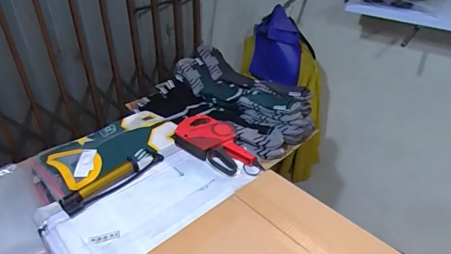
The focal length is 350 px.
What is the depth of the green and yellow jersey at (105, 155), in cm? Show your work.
Opposite edges: (42, 181), (176, 124)
Physical span ≈ 42.4 cm
Apparent span = √((176 - 42)² + (181 - 124)²) = 146 px
Distance from the camera = focal length · physical span / apparent span = 350 · 42.4 / 146 = 101.6 cm
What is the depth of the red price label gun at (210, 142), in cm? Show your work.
Opposite edges: (181, 121), (260, 166)
Physical span ≈ 24.2 cm
Apparent span = √((260 - 181)² + (166 - 121)²) = 91 px
Distance from the camera = focal length · physical span / apparent span = 350 · 24.2 / 91 = 93.1 cm
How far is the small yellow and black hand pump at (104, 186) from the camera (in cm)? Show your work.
Opposite edges: (63, 211), (157, 152)
Physical span ≈ 26.0 cm
Apparent span = √((157 - 63)² + (211 - 152)²) = 111 px
Distance from the camera = focal length · physical span / apparent span = 350 · 26.0 / 111 = 82.0 cm
